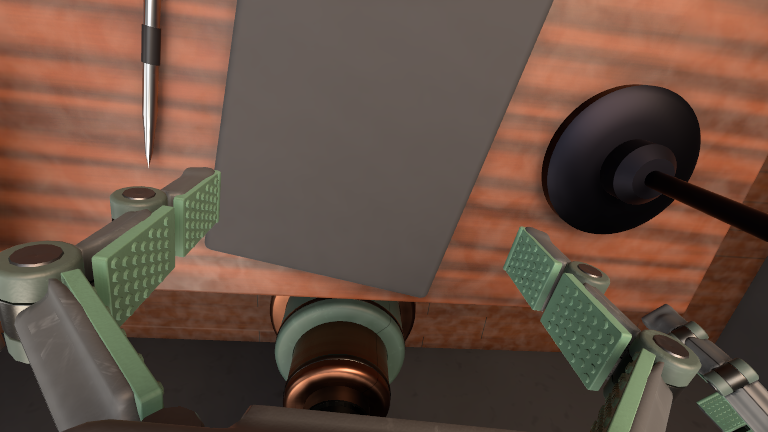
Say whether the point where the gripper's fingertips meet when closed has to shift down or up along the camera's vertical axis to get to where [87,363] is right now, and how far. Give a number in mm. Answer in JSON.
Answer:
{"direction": "down", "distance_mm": 24}

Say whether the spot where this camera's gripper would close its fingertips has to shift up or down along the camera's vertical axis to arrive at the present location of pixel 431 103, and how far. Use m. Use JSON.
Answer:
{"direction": "up", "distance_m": 0.141}

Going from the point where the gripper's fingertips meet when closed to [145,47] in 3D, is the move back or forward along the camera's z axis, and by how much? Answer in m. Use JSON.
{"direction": "forward", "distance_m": 0.238}

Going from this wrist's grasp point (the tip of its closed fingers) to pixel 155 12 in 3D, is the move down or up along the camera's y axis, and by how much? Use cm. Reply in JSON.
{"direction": "up", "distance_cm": 22.7}

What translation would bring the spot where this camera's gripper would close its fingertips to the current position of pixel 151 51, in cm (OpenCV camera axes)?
(-25.9, -19.0, 24.1)

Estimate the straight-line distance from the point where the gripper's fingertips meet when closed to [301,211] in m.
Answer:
0.341

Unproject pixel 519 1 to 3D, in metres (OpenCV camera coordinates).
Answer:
(0.152, -0.240, 0.406)

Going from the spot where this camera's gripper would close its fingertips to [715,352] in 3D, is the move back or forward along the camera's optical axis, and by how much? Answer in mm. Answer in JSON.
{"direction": "forward", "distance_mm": 100}

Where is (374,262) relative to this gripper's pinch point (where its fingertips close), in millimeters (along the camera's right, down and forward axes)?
(-9, 65, 362)

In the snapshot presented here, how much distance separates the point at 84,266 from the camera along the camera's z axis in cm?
9.4

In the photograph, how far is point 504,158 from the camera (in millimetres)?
504

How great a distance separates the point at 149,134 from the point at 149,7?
14.2 centimetres

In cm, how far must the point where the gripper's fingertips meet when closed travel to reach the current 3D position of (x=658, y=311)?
30.2

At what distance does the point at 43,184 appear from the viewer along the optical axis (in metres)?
0.484

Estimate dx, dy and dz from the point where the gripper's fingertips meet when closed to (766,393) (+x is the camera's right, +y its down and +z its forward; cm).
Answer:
(26.6, 11.8, 7.8)

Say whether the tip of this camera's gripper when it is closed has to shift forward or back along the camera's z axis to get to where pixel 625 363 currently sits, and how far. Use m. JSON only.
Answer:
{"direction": "back", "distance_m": 0.059}

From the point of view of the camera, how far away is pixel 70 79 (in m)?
0.435

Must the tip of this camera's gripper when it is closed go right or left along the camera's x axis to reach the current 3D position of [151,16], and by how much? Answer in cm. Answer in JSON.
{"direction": "left", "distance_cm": 25.1}
